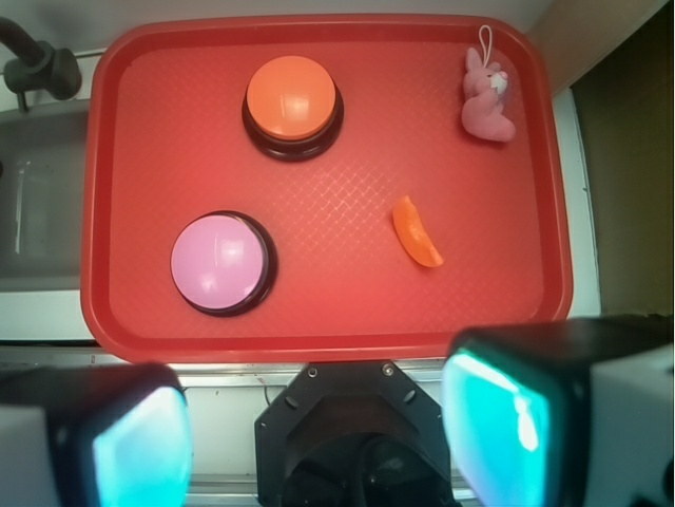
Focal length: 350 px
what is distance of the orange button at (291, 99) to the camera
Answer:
0.272 m.
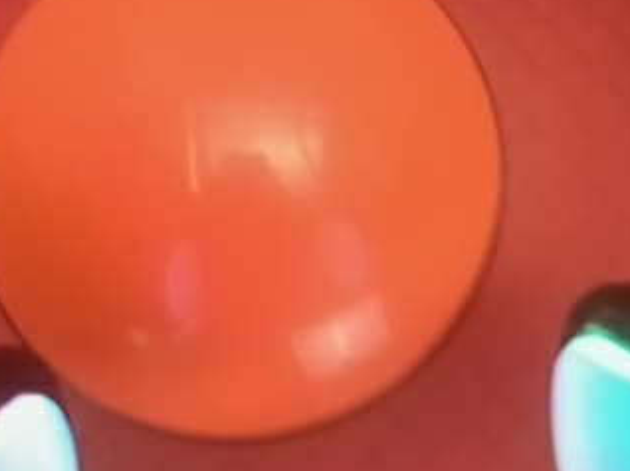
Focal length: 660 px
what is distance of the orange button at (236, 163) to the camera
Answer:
0.085 m.
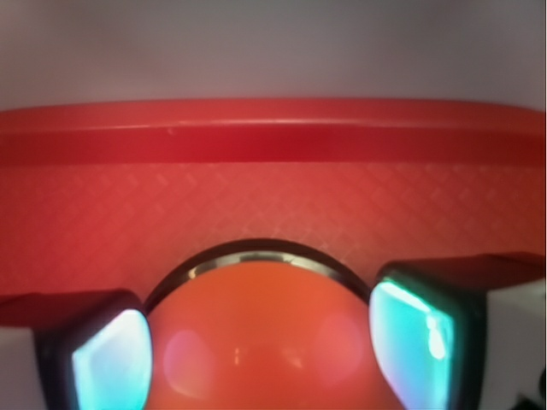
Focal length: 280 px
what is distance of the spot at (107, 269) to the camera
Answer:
0.110 m.
